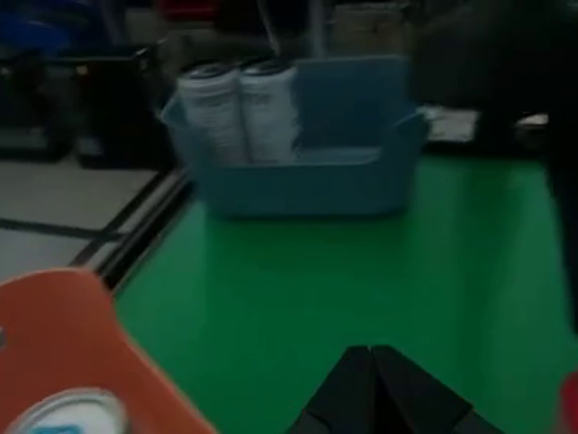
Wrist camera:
The actual length of the white can at pixel 268,76 is close to 100 millimetres.
Side to side, the width of the white can at pixel 268,76 is about 52 millimetres.
